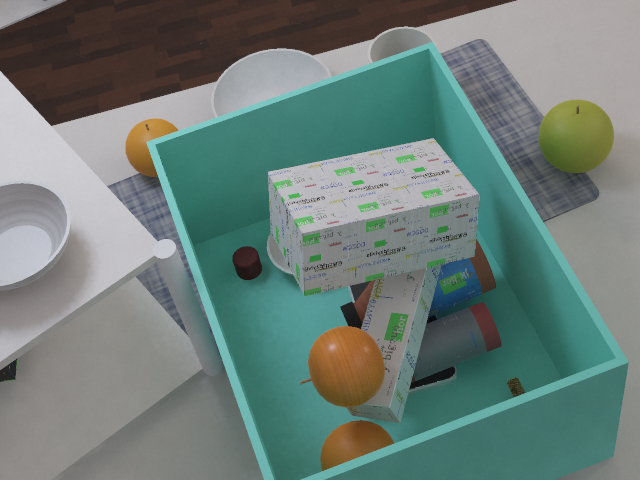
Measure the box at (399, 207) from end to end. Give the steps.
Physical span ≈ 18.8 cm
Edges: (273, 236), (476, 191)
Apparent span = sqrt((476 - 273)^2 + (236 - 191)^2) = 208 px
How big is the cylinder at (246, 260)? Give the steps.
Physical span ≈ 3.4 cm
Edges: (242, 247), (252, 278)
Apparent span = sqrt((252 - 242)^2 + (278 - 247)^2) = 33 px
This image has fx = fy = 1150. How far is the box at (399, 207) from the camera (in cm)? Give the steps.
Depth = focal length * physical span / apparent span = 1150 * 18.8 / 208 = 103.9 cm
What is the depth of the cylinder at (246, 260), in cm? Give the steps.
Depth = focal length * physical span / apparent span = 1150 * 3.4 / 33 = 118.5 cm
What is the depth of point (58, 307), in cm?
97.5
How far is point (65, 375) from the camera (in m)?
1.167
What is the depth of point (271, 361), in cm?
114.9
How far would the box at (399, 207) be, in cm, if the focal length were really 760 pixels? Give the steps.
Depth = focal length * physical span / apparent span = 760 * 18.8 / 208 = 68.7 cm
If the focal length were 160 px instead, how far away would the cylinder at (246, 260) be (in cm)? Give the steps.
Depth = focal length * physical span / apparent span = 160 * 3.4 / 33 = 16.5 cm
